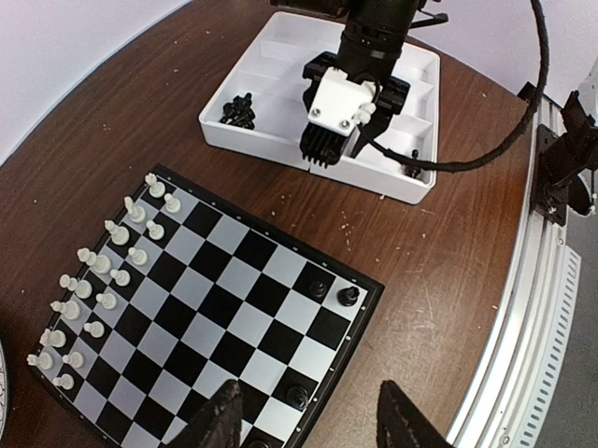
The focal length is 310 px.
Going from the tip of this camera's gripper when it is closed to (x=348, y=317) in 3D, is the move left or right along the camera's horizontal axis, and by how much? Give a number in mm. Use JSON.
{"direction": "right", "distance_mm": 36}

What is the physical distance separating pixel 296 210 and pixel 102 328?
0.771ft

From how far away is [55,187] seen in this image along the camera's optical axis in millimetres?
322

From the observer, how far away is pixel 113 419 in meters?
0.22

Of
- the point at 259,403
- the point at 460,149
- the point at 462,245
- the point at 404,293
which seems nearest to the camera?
the point at 259,403

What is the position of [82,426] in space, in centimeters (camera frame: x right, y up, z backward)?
(-22.0, -18.9, -21.4)

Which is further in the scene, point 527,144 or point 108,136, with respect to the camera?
point 527,144

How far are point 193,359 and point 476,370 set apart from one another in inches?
11.25

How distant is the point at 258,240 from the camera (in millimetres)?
302

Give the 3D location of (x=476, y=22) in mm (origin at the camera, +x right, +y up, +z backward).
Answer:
(312, 387, -432)

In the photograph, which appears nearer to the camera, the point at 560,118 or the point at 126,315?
the point at 126,315

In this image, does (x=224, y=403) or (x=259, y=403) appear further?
(x=259, y=403)

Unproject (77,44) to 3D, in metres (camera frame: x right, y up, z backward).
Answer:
(-0.393, 0.322, -0.370)

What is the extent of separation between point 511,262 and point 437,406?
19.5cm

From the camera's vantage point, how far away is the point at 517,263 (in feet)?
1.09

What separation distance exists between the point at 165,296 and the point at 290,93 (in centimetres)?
28.6

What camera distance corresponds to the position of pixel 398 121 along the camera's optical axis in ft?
1.22

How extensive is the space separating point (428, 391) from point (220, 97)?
402 millimetres

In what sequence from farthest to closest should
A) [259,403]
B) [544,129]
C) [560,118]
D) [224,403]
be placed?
[560,118] > [544,129] > [259,403] > [224,403]

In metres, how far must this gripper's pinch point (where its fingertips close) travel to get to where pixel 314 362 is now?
0.18

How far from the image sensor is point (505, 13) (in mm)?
389

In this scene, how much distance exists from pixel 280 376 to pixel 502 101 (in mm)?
548

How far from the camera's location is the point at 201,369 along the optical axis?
25.1 centimetres

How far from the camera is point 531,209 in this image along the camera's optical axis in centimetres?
36.6

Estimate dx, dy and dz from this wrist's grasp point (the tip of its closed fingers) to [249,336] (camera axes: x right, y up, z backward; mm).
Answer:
(-52, -39, -173)

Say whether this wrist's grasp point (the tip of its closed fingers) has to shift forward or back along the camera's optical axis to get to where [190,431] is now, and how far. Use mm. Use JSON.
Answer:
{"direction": "back", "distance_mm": 31}

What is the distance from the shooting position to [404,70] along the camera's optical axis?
43.7 cm
